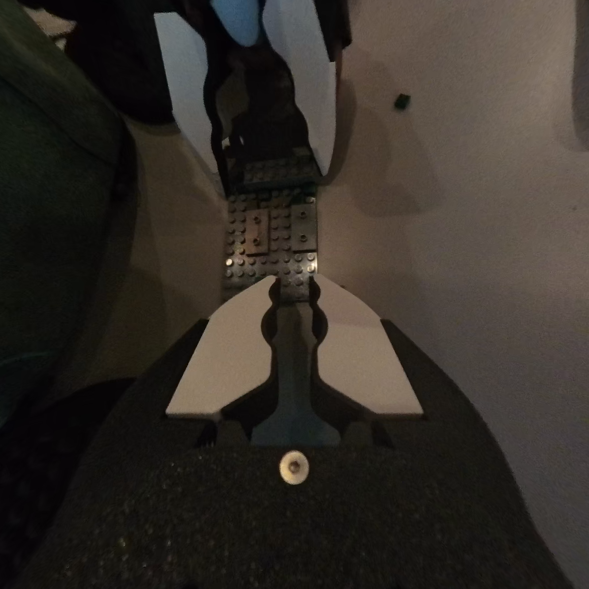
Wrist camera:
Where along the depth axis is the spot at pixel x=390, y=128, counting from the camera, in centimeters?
Roughly 17.1cm
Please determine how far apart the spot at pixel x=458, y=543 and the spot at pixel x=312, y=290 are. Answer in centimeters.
Roughly 9.2cm
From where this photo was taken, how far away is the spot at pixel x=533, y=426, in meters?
Roughly 0.124m
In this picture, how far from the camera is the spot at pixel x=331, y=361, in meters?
Roughly 0.078m
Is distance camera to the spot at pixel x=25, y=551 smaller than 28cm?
Yes
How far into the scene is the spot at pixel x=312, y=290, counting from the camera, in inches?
Roughly 4.7in
